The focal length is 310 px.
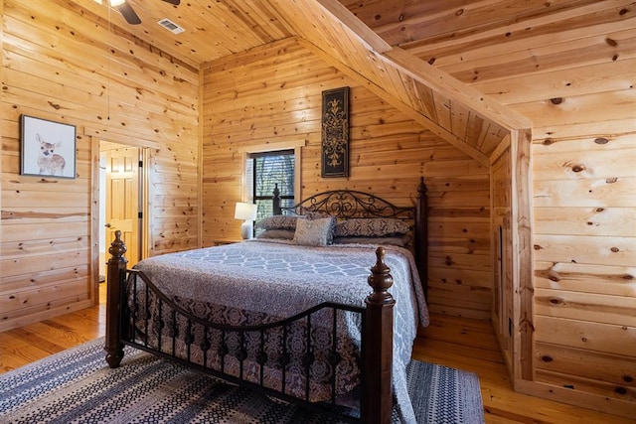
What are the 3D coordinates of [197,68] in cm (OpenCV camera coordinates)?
(-193, -231, 491)

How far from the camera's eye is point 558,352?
5.89ft

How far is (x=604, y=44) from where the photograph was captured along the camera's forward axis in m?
1.58

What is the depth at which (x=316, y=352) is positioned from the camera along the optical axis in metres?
1.52

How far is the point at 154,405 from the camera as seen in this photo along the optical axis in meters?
1.74

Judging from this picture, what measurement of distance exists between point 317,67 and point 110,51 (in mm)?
2540

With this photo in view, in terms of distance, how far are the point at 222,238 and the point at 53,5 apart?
10.7ft

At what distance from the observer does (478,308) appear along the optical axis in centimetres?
316

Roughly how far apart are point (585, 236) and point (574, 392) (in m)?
0.90

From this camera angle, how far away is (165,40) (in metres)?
4.14

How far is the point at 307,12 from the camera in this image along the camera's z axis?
2.80 metres

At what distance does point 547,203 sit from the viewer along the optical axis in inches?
71.2

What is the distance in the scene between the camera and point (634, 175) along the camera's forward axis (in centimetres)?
162

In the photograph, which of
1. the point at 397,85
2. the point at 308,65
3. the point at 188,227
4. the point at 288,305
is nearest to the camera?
the point at 288,305

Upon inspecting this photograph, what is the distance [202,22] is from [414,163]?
3.11 meters

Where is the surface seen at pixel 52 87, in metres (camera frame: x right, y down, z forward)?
(-2.77, -1.30, 3.20)

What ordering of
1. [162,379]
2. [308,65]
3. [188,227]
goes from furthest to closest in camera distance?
[188,227]
[308,65]
[162,379]

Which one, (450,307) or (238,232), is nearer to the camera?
(450,307)

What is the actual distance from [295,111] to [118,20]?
2367mm

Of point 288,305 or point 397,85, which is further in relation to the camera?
point 397,85

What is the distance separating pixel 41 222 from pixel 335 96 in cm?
349

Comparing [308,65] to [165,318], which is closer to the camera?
[165,318]

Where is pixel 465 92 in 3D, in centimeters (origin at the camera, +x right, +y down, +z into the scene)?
(88, -71, 184)
